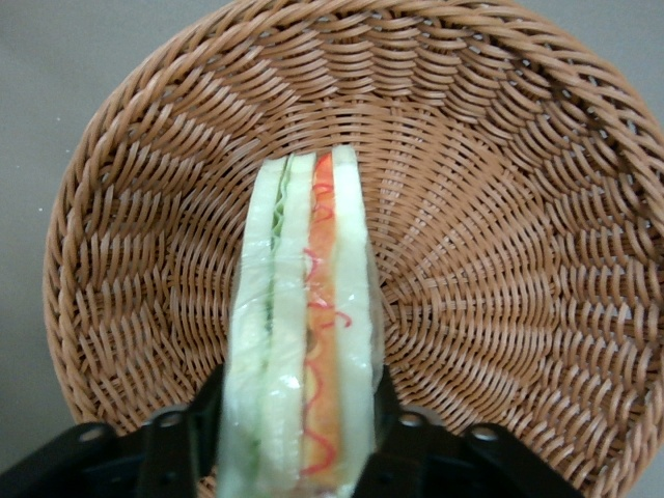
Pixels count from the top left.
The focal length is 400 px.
<question>Estimate how far point (281,311) lies from the sandwich at (305,342) in the physical scene. Report lengths in m.</question>
<answer>0.015 meters</answer>
<question>Estimate how far point (647,51) lies from point (385,156) in the physical scene.
1: 0.094 meters
2: 0.215 meters
3: 0.062 meters
4: 0.142 meters</question>
<answer>4</answer>
<question>Estimate how far point (552,353) lies from point (560,71) in the physical scene.
1: 0.214 meters
2: 0.145 meters</question>
<answer>2</answer>
<question>Estimate how far point (195,98) lies from point (519,305) in the physical scene.
1: 0.121 meters
2: 0.191 meters
3: 0.299 meters</question>
<answer>2</answer>
